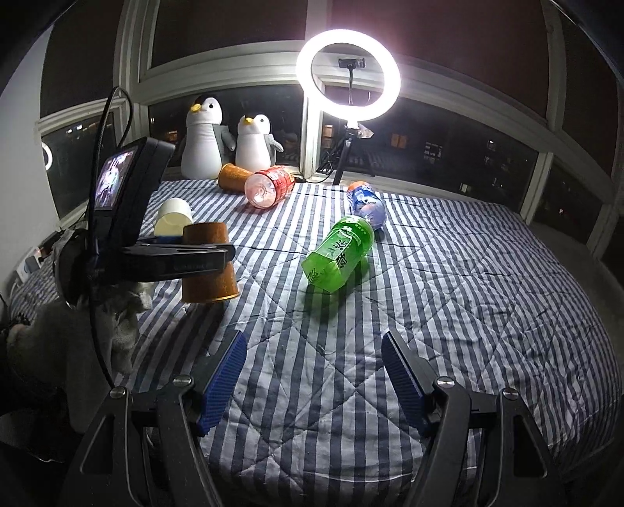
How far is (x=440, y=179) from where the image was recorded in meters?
0.732

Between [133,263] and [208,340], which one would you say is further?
[208,340]

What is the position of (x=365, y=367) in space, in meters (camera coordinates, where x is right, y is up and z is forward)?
(0.055, -0.106, 0.238)

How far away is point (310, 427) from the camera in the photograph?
0.186 meters

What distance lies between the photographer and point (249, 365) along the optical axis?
232mm

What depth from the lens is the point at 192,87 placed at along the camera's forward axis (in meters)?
0.561

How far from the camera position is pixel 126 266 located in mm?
117

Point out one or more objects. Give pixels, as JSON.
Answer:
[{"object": "ring light", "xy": [349, 76]}]

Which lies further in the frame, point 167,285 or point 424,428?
point 167,285

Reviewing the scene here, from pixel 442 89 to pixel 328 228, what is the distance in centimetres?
58.5

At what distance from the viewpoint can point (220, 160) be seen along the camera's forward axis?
26.05 inches

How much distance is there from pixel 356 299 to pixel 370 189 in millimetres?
283

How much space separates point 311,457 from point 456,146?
903 mm

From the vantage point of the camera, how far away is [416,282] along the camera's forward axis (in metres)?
0.352

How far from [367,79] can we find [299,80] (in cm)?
18.8

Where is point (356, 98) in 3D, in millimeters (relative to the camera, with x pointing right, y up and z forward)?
(120, 486, 552)

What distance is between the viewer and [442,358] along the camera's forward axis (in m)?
0.245

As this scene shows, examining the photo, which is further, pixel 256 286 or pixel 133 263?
pixel 256 286
